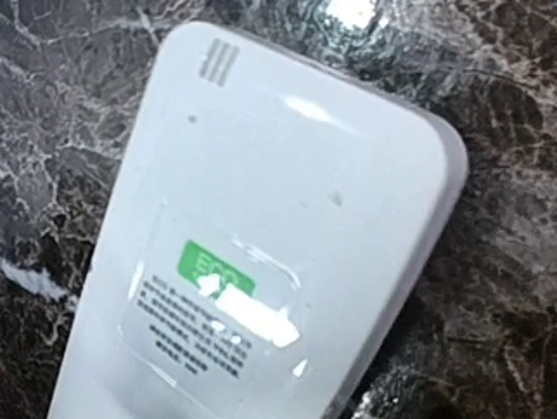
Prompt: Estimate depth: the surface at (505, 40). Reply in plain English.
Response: From the viewpoint of this photo, the surface at (505, 40) is 3.5in away.

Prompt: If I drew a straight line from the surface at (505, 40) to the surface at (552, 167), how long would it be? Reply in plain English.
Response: Between the surface at (505, 40) and the surface at (552, 167), the distance is 0.8in.

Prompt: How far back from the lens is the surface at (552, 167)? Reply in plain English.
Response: Relative to the camera, the surface at (552, 167) sits at a depth of 3.4in.

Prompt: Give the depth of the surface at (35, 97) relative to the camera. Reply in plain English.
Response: From the lens, the surface at (35, 97) is about 5.6in away.

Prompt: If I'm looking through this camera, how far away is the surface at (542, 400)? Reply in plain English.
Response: The depth of the surface at (542, 400) is 3.5in.

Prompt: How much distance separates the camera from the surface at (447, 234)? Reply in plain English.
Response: Along the camera's viewing axis, the surface at (447, 234) is 3.8in out.

